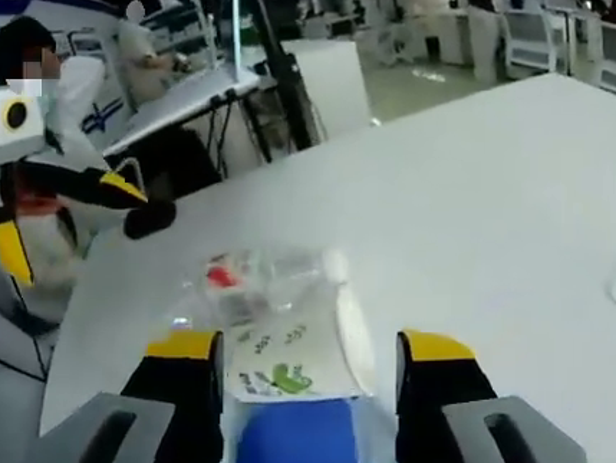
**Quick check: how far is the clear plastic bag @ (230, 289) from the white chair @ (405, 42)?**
Around 473.6 centimeters.

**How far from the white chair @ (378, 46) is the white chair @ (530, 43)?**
Around 277.8 centimeters.

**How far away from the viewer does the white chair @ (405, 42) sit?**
Around 398.1 centimeters.

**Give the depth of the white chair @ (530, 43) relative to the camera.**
Around 167.3 centimeters.

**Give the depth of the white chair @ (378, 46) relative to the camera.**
Around 415.5 centimeters.

